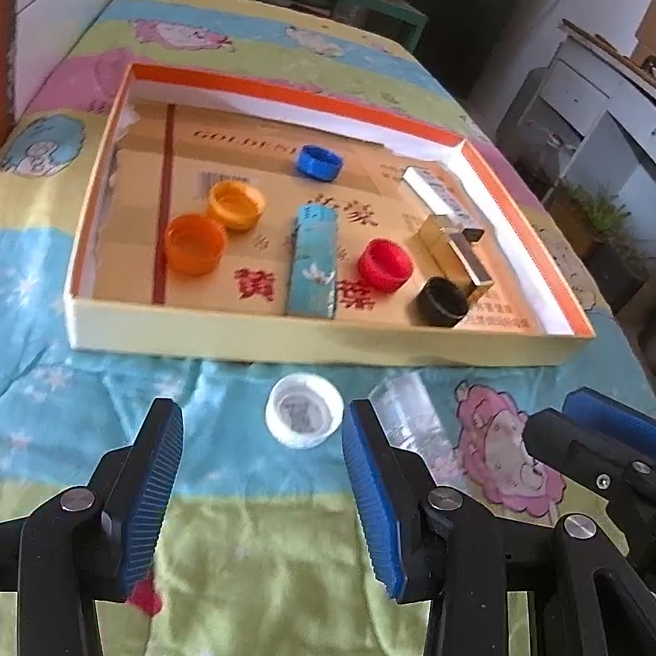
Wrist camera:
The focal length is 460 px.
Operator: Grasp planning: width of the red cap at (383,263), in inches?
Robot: roughly 1.2 inches
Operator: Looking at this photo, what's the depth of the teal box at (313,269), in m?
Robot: roughly 0.229 metres
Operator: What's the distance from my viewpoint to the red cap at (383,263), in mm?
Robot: roughly 265 millimetres
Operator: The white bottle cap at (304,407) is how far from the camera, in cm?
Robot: roughly 18.7 centimetres
